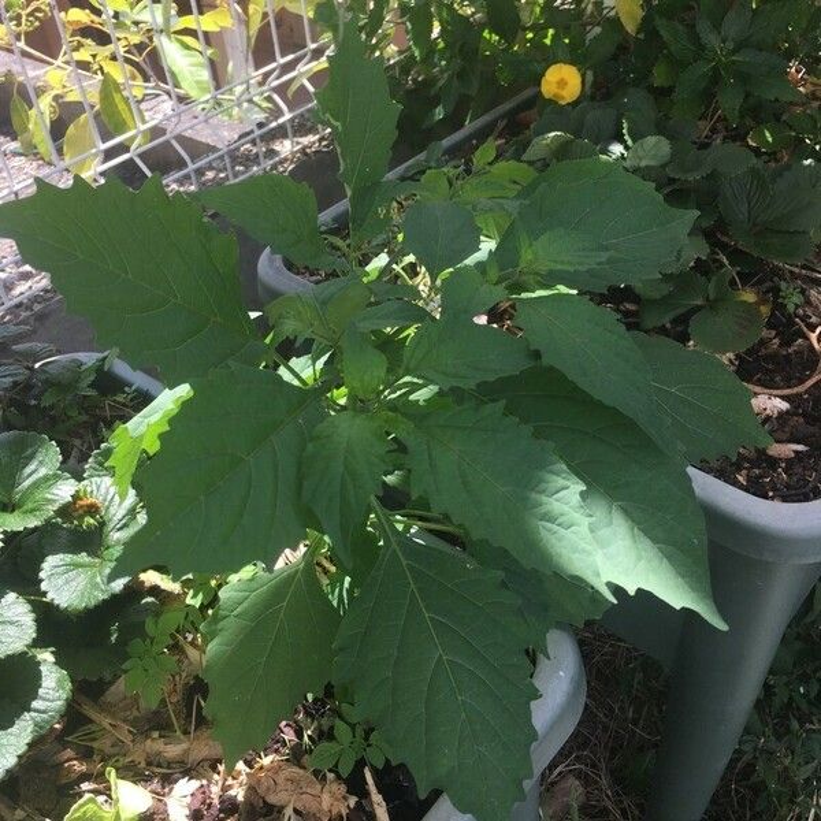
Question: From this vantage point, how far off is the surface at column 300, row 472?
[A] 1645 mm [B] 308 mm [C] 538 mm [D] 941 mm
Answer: D

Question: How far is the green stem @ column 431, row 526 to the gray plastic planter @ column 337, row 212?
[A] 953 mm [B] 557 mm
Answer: B

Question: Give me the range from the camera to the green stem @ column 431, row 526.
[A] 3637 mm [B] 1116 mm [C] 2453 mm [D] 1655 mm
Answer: B

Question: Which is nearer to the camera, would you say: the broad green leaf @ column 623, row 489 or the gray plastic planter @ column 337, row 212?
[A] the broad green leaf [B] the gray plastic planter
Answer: A

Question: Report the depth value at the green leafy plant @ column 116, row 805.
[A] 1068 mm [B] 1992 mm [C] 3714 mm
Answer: A

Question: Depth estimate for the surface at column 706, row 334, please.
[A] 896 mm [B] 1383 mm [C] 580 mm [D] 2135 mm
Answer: B

